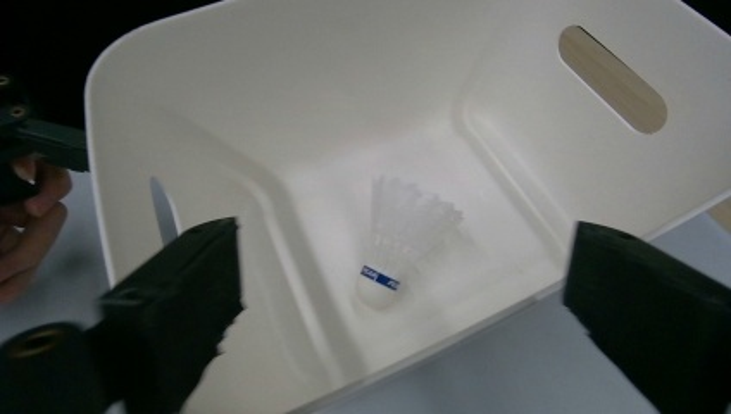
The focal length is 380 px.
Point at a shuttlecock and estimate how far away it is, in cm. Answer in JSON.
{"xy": [397, 247], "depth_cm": 27.6}
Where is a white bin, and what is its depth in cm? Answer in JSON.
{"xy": [285, 104], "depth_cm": 24.2}
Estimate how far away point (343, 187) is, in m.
0.298
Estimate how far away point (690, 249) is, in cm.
26.8
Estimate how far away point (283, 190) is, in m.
0.292
